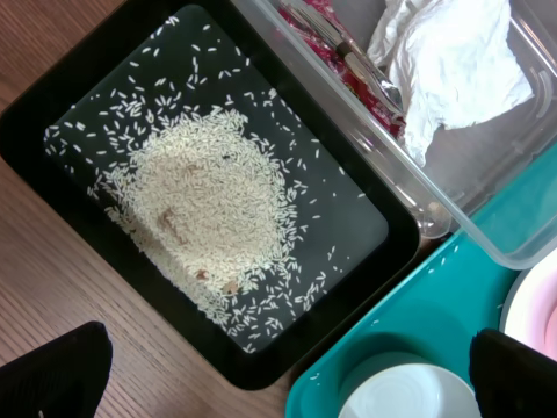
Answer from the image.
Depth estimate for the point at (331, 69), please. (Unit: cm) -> 27.7 centimetres.
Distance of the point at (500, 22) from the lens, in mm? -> Roughly 284 millimetres.
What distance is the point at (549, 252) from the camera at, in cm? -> The camera is 29.7 centimetres from the point at (549, 252).
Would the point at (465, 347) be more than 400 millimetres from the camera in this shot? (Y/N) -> N.
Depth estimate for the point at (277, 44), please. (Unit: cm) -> The depth is 29.3 centimetres.
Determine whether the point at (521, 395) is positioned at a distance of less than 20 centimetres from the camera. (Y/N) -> Y.
